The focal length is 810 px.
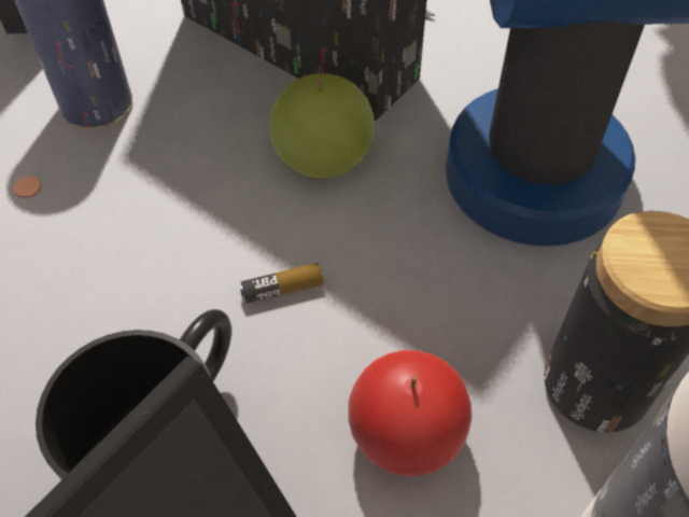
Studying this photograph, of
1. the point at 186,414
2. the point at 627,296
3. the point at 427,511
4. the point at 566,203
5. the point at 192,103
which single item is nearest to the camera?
the point at 186,414

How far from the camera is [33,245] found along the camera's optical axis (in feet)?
1.750

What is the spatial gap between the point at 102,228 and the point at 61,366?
16.5 centimetres

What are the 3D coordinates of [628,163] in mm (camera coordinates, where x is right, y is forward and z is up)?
(183, 524, 61)

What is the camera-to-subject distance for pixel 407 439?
40.1 centimetres

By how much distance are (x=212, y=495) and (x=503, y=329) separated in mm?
250

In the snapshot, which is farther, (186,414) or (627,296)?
(627,296)

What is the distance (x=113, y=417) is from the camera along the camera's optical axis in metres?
0.457

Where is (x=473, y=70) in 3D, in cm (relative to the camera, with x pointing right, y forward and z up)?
(9.9, 62.5, 14.4)

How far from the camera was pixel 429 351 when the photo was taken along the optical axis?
1.596 feet

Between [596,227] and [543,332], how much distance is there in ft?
0.271

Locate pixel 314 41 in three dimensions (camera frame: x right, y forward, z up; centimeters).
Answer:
(-2.1, 57.6, 15.4)

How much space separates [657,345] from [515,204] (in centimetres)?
15.9

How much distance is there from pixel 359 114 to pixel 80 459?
265 mm

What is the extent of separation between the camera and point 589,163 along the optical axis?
0.512 metres

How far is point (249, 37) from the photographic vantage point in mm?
624

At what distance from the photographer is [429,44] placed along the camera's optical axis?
642mm

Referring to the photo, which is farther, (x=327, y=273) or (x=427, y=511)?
(x=327, y=273)

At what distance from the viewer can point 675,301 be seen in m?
0.352

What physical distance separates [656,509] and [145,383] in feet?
0.881

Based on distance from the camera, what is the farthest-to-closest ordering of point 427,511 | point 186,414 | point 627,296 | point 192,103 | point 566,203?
point 192,103, point 566,203, point 427,511, point 627,296, point 186,414

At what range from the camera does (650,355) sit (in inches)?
14.84

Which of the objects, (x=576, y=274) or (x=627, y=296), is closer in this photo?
(x=627, y=296)
